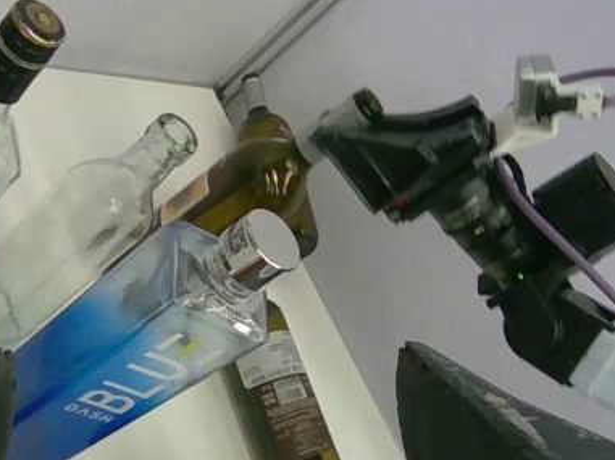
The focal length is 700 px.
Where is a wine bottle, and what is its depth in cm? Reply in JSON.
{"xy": [278, 412], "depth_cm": 65.9}
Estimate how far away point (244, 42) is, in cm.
95.9
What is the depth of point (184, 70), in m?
0.95
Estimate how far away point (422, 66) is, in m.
0.86
